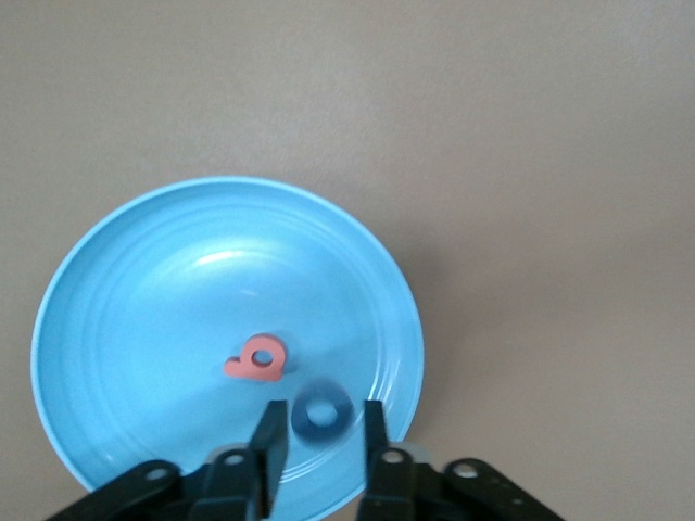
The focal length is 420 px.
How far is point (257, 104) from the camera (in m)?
0.229
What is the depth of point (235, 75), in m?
0.226
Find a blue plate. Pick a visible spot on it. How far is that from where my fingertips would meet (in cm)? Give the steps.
Where the fingertips would meet: pixel (324, 424), depth ≈ 16.4 cm
Blue plate: pixel (211, 263), depth ≈ 23.1 cm
Forward = object depth − fingertip depth = 23.1 − 16.4 = 6.7 cm
Right of the fingertips ≈ -6.6 cm
Down from the fingertips ≈ -6.3 cm
Total distance = √(forward² + right² + down²) = √(6.7² + (-6.6)² + (-6.3)²) = 11.3 cm
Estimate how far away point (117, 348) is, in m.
0.226
